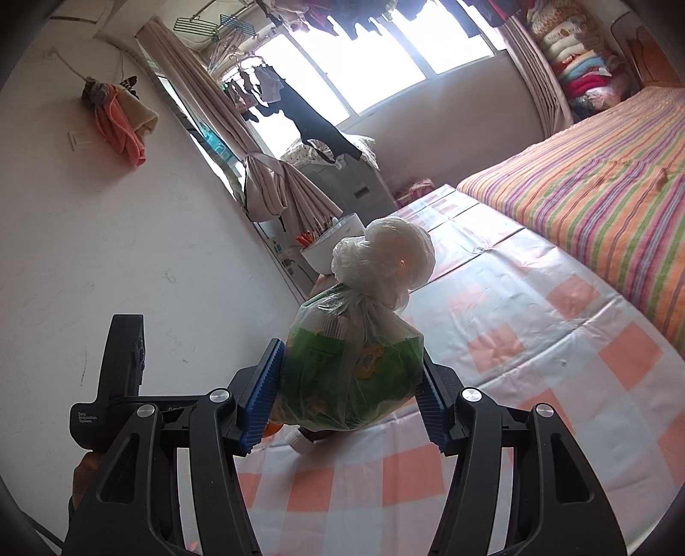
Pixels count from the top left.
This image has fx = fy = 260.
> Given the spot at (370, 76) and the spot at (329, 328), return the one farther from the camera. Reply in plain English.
The spot at (370, 76) is the farther one.
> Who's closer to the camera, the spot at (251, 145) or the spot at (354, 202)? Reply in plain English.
The spot at (251, 145) is nearer the lens.
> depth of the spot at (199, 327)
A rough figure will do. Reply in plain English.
Around 580 mm.
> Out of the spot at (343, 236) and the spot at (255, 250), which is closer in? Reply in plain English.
The spot at (343, 236) sits closer.
